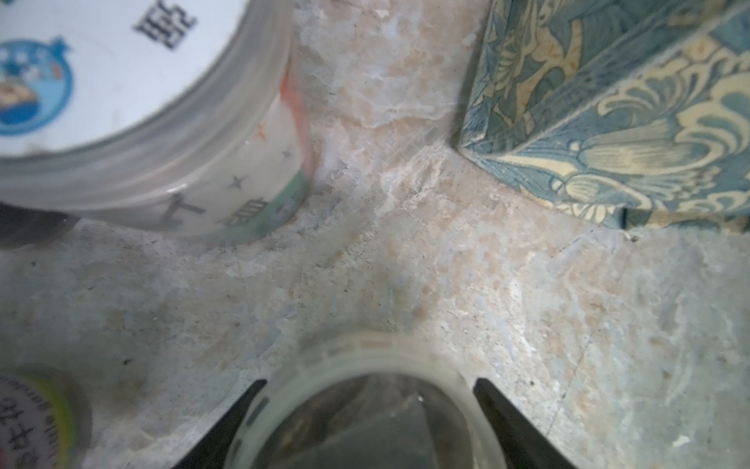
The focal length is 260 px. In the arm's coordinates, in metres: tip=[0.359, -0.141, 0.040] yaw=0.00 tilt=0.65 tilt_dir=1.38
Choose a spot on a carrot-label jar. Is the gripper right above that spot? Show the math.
Carrot-label jar: at (122, 101)
Going straight down, the gripper lands at: (361, 363)
Gap right in the picture ≈ -0.049 m
Gap up in the picture ≈ 0.062 m
Picture right, in the arm's axes = (cos(yaw), sin(yaw)) = (cos(0.00), sin(0.00)) = (1.000, 0.000)
Picture up, in the arm's axes = (-sin(yaw), cos(yaw)) = (0.000, 1.000)
Move = gap right · picture right + gap up · picture up = -0.049 · (1.000, 0.000) + 0.062 · (0.000, 1.000) = (-0.049, 0.062) m
Goal = tip + move = (0.359, -0.141) + (-0.049, 0.062) = (0.310, -0.079) m
Distance to move = √((-0.049)² + 0.062²) = 0.079 m
Lined up (within 0.02 m)? 0.079 ≥ 0.02, so no
